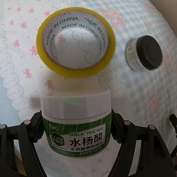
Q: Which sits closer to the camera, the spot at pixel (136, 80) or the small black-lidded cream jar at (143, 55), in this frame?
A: Should be the small black-lidded cream jar at (143, 55).
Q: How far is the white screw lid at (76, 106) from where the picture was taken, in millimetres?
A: Approximately 62 millimetres.
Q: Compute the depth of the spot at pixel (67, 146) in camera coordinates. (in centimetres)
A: Roughly 6.3 centimetres from the viewpoint.
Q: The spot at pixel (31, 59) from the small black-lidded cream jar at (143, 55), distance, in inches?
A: It's about 6.5 inches.
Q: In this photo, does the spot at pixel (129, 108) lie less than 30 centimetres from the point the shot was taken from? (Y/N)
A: Y.
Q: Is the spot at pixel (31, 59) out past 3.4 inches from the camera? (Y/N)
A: Y.
